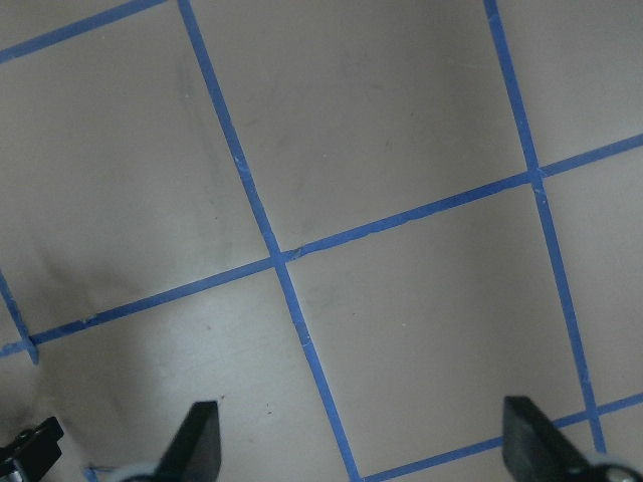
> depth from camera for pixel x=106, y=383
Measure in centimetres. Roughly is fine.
44 centimetres
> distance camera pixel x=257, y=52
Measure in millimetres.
389 millimetres
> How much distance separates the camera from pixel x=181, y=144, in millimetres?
402 millimetres
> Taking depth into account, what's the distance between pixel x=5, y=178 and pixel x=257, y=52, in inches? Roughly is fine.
10 inches
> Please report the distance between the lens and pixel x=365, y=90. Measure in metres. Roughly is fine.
0.40 metres
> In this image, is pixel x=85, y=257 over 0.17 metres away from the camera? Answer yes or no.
yes
